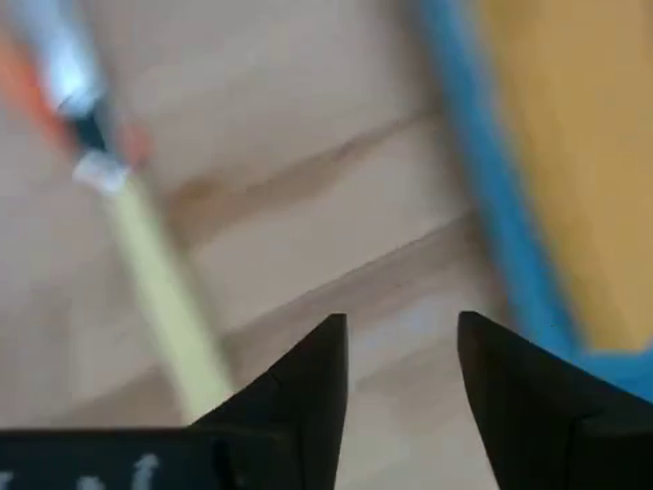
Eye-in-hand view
1. From where this photo was taken, how far away is the pale yellow handle at x=153, y=278 in mm?
~189 millimetres
2. ok so the spot at x=286, y=119 and the spot at x=558, y=298, which one is further away from the camera in this shot
the spot at x=558, y=298
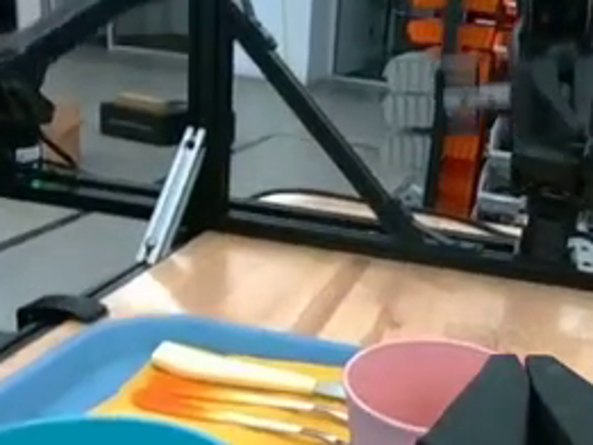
3. From where this photo was taken, how far away is the spot at x=155, y=405 in mm?
~450 millimetres
4. ok so the spot at x=194, y=196 and the spot at x=282, y=425, which one is further away from the camera in this shot
the spot at x=194, y=196
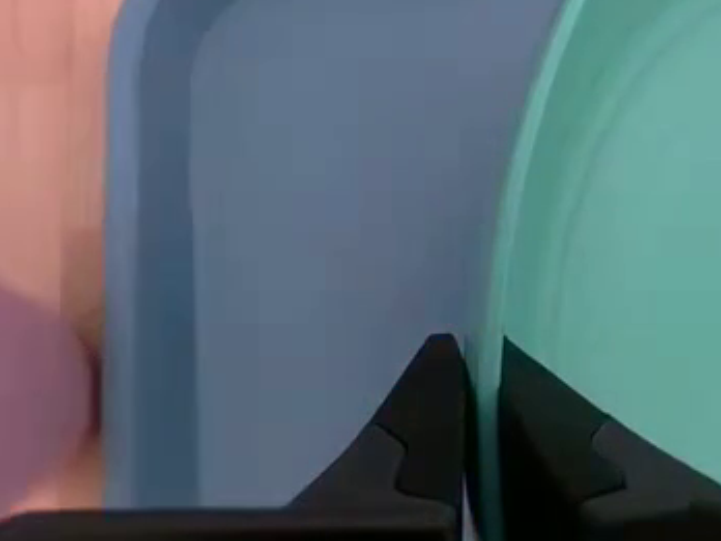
5. From where this photo was taken, how far away is the spot at x=220, y=399 in mm?
~186 millimetres
6. ok so the spot at x=566, y=135 and the spot at x=653, y=471, which one is further away from the camera in this shot
the spot at x=566, y=135
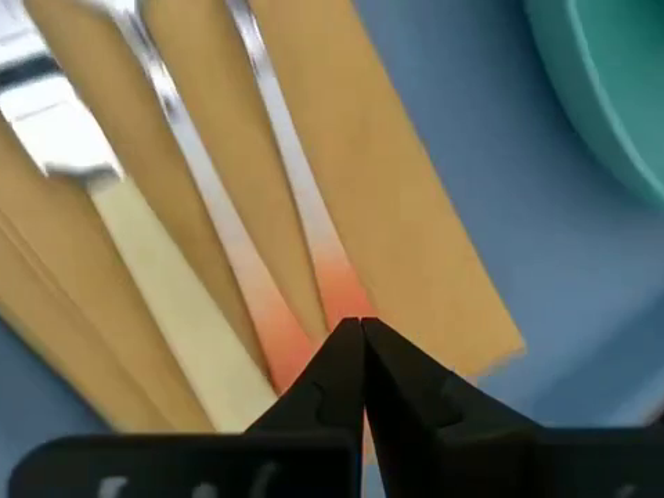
7. From where this photo was taken, how far away is the spot at x=284, y=378 in mm?
~134 millimetres
8. ok so the orange handles at x=332, y=292 and the knife at x=50, y=111, which one is further away from the camera in this shot
the orange handles
